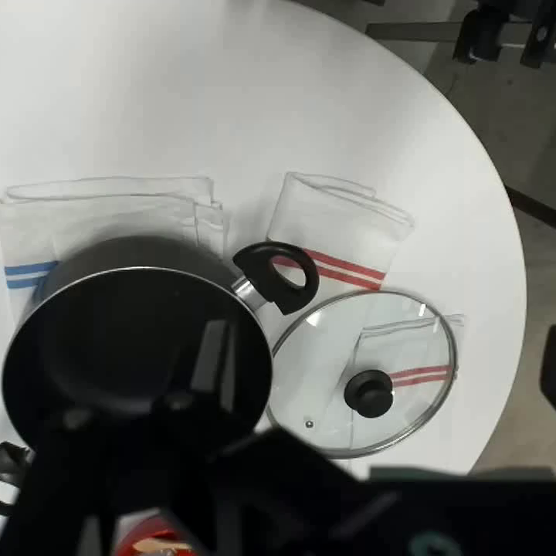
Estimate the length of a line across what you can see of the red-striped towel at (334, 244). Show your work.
Actual size: about 14.5 cm
Edges: (314, 306), (355, 184)
Apparent size = sqrt((355 - 314)^2 + (306 - 184)^2) = 129 px
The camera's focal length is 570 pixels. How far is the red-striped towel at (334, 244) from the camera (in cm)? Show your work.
Depth = focal length * actual size / apparent size = 570 * 14.5 / 129 = 64.1 cm
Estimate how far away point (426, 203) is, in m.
0.624
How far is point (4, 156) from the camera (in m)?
0.516
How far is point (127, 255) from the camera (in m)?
0.509
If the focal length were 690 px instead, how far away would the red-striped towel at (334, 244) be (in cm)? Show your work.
Depth = focal length * actual size / apparent size = 690 * 14.5 / 129 = 77.6 cm
